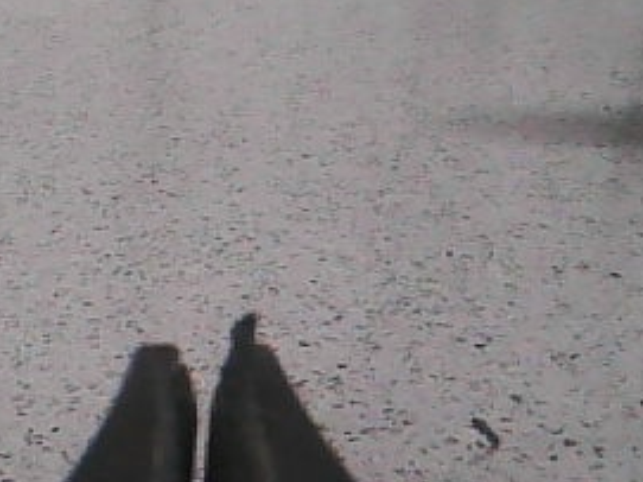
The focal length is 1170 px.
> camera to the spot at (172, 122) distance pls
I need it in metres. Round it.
0.43 m
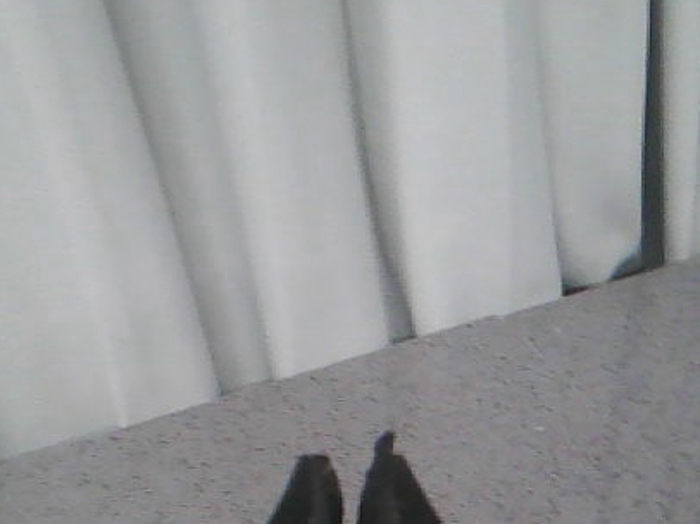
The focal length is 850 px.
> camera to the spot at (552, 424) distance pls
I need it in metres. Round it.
0.55 m
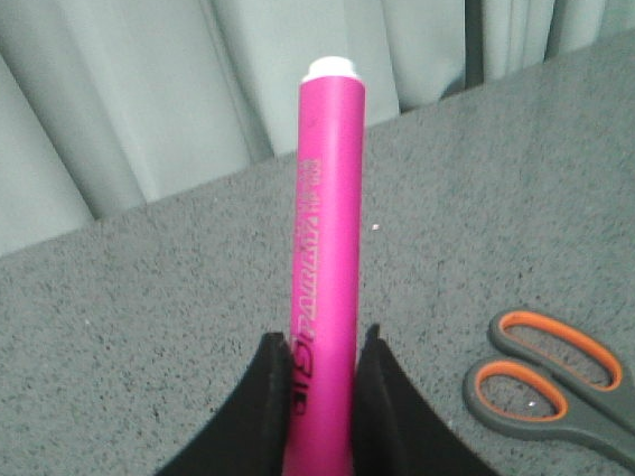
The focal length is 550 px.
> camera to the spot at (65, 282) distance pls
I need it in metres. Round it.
0.38 m
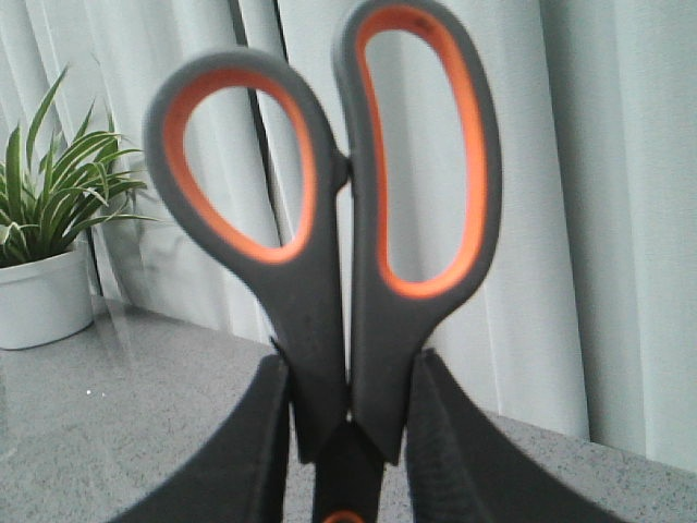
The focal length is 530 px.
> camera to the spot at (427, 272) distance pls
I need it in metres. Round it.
0.54 m
